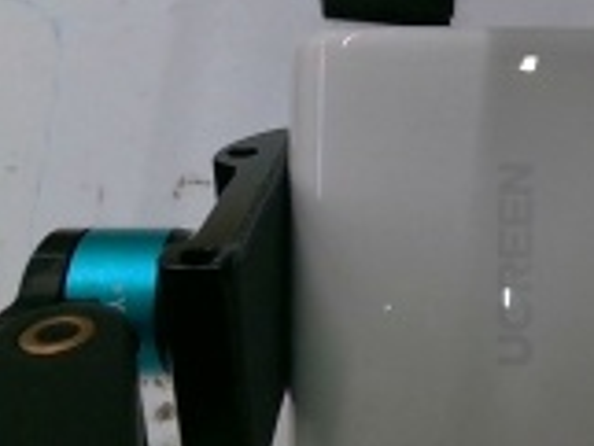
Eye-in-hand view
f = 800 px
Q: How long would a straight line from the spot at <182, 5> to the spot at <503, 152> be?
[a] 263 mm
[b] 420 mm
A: [a] 263 mm
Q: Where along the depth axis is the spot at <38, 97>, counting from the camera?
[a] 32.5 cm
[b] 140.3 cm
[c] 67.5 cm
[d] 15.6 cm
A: [a] 32.5 cm
